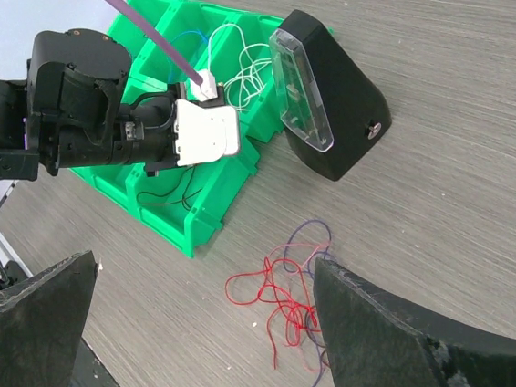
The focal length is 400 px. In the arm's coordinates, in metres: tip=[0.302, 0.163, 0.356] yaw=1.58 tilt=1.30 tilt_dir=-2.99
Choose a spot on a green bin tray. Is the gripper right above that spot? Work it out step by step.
Green bin tray: at (136, 200)
Going straight down, the gripper lands at: (347, 339)
Gap right in the image ≈ -0.252 m
Gap up in the image ≈ 0.194 m
Image right, in the arm's axes = (cos(yaw), sin(yaw)) = (cos(1.58), sin(1.58)) = (-0.009, 1.000)
Image up, in the arm's axes = (-sin(yaw), cos(yaw)) = (-1.000, -0.009)
Move = gap right × image right + gap up × image up = -0.252 × (-0.009, 1.000) + 0.194 × (-1.000, -0.009) = (-0.192, -0.254) m
Goal = tip + move = (0.302, 0.163) + (-0.192, -0.254) = (0.110, -0.091) m
Distance to move = √((-0.192)² + (-0.254)²) = 0.318 m
Lined up (within 0.02 m)? 0.318 ≥ 0.02, so no
